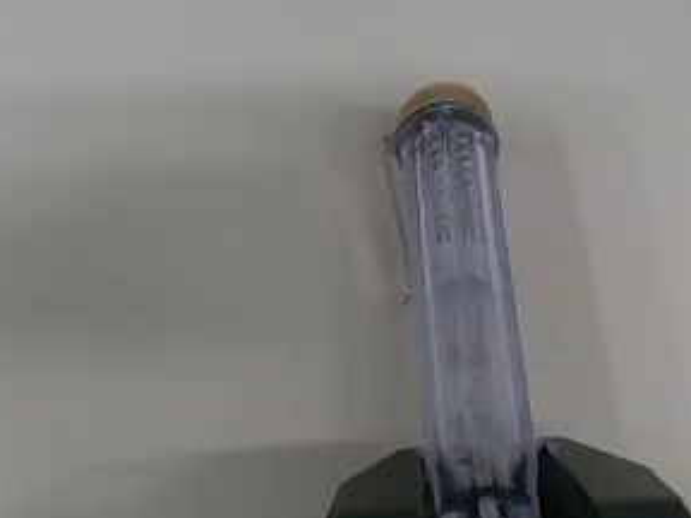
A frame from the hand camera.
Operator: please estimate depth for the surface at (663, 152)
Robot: 12.4 centimeters
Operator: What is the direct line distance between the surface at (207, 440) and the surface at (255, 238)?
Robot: 2.6 centimeters
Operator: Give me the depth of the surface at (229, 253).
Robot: 11.5 centimeters
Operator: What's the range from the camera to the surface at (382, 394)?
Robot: 10.8 centimeters
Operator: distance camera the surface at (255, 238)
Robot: 11.6 centimeters
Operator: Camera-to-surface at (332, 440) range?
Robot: 10.5 centimeters
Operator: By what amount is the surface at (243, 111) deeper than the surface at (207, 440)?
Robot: 2.1 centimeters
